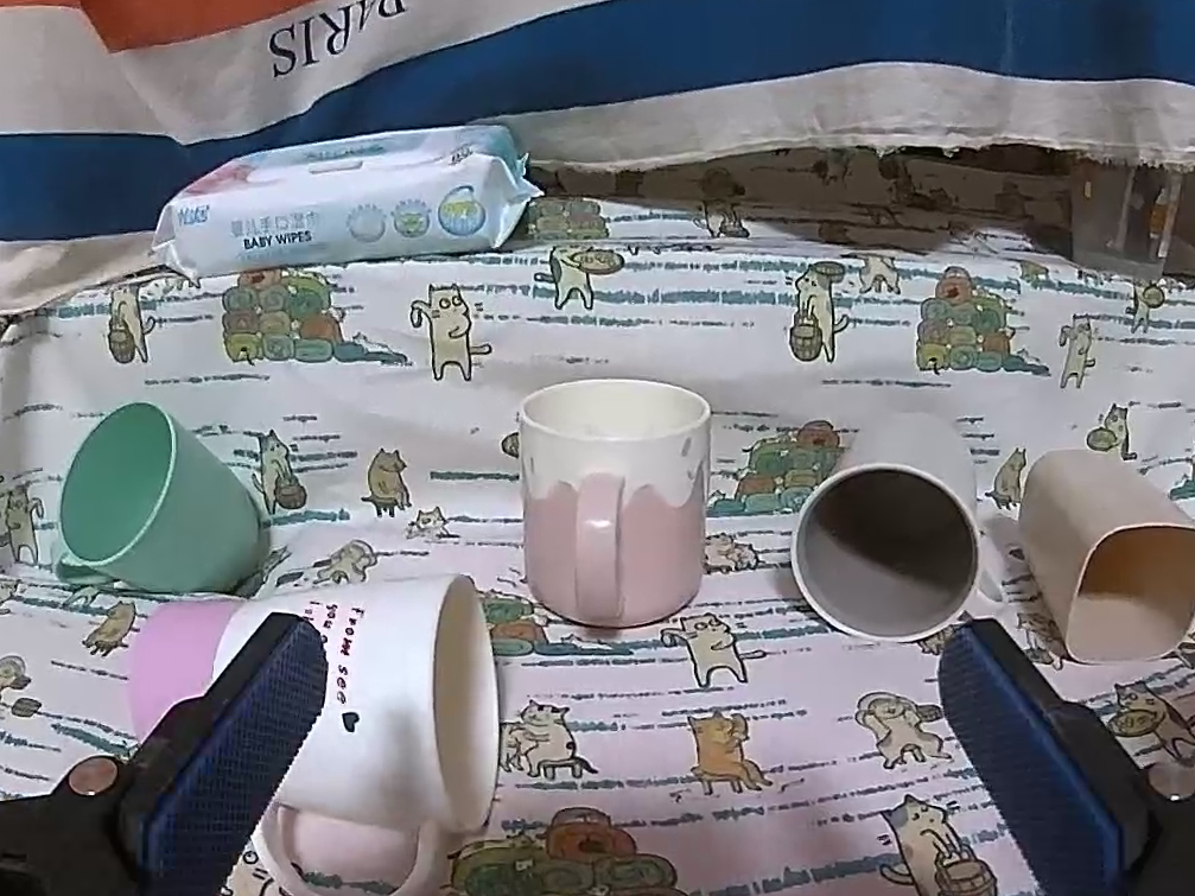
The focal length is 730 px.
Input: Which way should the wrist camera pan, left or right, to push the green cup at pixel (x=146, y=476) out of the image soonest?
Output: Right
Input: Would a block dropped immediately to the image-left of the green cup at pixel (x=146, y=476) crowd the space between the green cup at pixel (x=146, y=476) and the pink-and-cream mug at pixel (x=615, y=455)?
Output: No
